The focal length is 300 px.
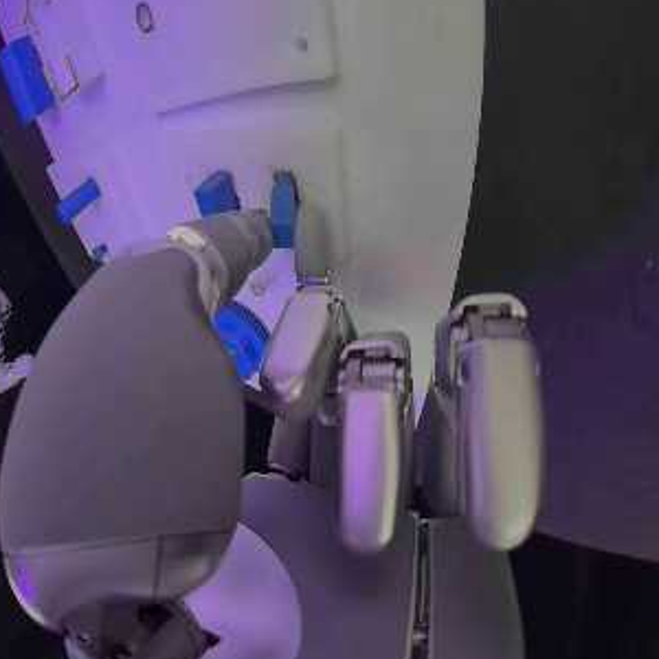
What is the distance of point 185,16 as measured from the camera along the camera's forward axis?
8.7 cm

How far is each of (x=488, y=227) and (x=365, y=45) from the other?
2.84 inches

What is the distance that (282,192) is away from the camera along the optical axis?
11.5 centimetres

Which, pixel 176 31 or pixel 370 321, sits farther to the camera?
pixel 370 321

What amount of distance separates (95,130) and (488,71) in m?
0.239

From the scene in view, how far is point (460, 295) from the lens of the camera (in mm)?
135

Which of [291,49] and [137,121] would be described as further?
[137,121]

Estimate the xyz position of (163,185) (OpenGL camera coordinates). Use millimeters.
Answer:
(-100, 72, -156)

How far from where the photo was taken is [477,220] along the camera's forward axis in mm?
112

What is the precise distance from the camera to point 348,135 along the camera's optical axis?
0.107 metres

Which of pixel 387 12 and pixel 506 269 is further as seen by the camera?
pixel 506 269

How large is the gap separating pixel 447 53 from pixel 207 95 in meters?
0.097

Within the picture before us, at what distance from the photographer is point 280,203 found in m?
0.114

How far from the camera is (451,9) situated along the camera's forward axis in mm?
70

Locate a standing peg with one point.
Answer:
(282,207)

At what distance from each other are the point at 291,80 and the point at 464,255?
0.295 feet

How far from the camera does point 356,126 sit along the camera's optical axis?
0.341 feet

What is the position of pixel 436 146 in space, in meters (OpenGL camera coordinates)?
(0.041, 0.052, -0.099)
